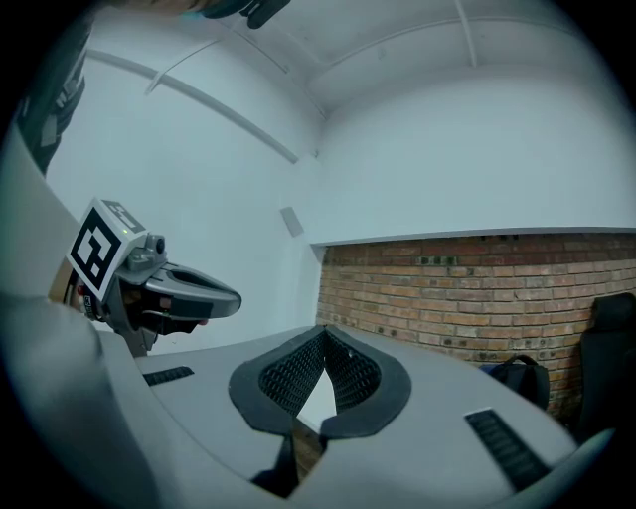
(1) Which sits further from the lens, point [366, 199] or point [307, 199]? Tell me briefly.
Solution: I'd go with point [307, 199].
(2) How far does point [421, 352] lie from the point of view of this shot in cm? Tell me briefly.
Solution: Maybe 55.6 centimeters.
(3) Is distance camera to point [384, 198] smaller than 30 centimeters? Yes or no?
Solution: No
(4) Give me the depth of point [449, 242]. Use cm. Tell me briefly.
Solution: 65.6 centimeters or so.
(5) What's the camera depth reading for point [414, 262] in cm? Tell me briefly.
Solution: I'd estimate 75.8 centimeters.
